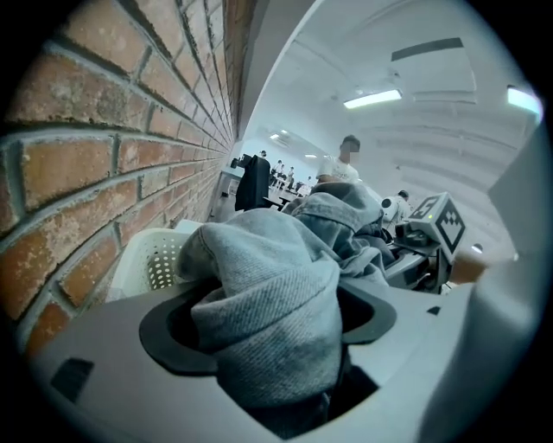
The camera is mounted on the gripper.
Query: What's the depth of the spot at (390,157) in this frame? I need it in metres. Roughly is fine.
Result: 2.97 m
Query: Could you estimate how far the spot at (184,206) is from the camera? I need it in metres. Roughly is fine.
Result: 0.46 m
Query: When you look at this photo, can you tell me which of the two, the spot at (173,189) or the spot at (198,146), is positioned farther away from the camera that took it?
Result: the spot at (198,146)
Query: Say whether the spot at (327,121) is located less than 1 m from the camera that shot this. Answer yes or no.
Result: no
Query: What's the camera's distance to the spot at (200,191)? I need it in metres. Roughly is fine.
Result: 0.70 m
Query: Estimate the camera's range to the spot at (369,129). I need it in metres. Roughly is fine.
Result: 2.57 m
